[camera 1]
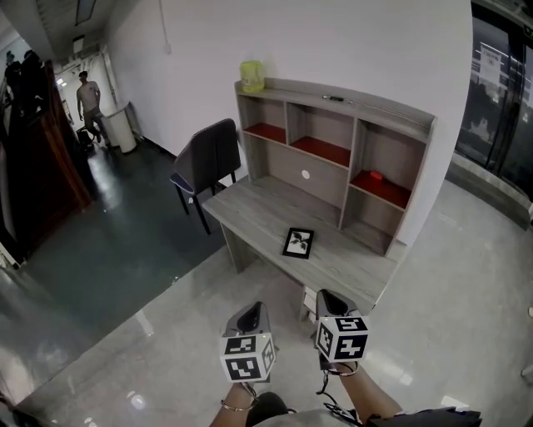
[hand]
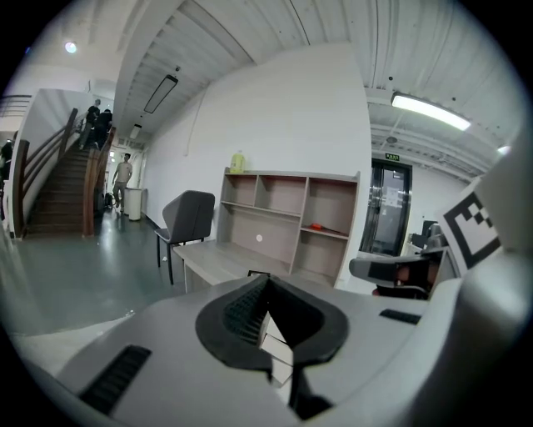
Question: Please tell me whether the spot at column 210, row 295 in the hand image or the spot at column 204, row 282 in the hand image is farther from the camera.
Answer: the spot at column 204, row 282 in the hand image

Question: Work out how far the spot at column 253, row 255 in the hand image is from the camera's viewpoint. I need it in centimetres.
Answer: around 85 cm

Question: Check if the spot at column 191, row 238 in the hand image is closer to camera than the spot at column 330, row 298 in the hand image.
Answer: no

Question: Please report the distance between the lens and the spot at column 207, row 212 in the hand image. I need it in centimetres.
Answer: around 100 cm

